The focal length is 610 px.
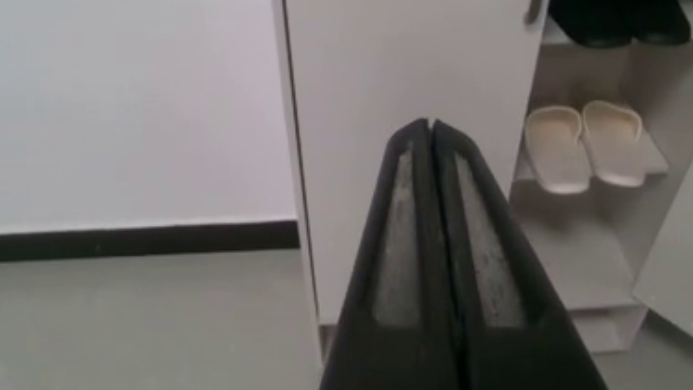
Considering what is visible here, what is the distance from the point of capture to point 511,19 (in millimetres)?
577

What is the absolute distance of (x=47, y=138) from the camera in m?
1.018

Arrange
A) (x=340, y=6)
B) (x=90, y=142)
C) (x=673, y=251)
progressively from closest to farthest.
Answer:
(x=340, y=6) < (x=673, y=251) < (x=90, y=142)

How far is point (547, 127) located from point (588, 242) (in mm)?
265

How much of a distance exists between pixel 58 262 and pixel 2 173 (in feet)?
0.723

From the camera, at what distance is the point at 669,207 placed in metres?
0.806

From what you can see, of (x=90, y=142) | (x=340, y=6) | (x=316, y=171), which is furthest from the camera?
(x=90, y=142)

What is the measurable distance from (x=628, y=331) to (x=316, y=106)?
700mm

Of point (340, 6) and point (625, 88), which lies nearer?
point (340, 6)

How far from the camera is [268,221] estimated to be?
1167 millimetres

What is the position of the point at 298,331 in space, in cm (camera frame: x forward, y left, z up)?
(109.4, 8.4, -24.0)

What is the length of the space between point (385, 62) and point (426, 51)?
0.042 metres

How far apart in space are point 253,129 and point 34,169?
38.5cm

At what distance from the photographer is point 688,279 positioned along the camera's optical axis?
0.845 m

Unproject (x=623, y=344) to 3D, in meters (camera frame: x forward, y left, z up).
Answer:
(1.032, -0.478, -0.258)

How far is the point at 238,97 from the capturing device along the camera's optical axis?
97.7 cm

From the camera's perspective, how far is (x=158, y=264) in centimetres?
119.7

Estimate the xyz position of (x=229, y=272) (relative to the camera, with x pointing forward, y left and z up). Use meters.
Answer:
(1.182, 0.221, -0.145)

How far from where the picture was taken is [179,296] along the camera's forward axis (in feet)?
3.764

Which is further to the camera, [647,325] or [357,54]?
[647,325]

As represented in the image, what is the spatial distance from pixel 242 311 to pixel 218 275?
0.312 feet

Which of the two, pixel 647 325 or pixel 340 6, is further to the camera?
pixel 647 325

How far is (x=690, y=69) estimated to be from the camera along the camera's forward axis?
766 mm
